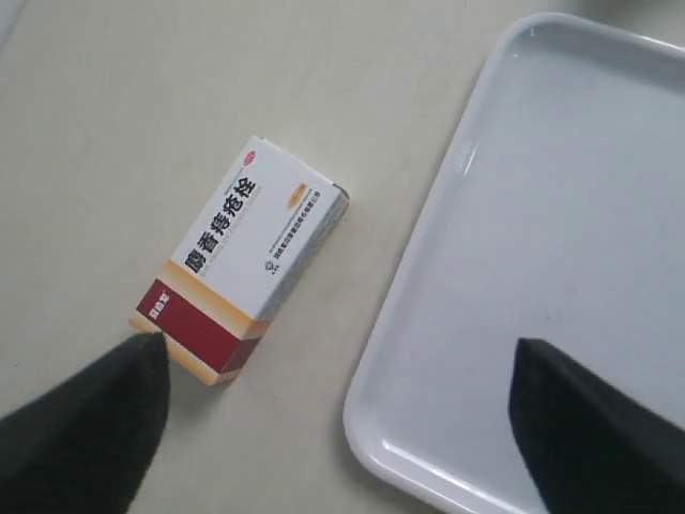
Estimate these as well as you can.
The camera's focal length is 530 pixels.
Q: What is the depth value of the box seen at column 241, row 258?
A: ~10.9 inches
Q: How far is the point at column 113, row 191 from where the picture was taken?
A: ~13.1 inches
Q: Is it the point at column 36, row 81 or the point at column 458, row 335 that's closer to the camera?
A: the point at column 458, row 335
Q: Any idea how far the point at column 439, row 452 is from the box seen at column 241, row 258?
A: ~5.7 inches
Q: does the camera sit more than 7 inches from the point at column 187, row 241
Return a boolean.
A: true
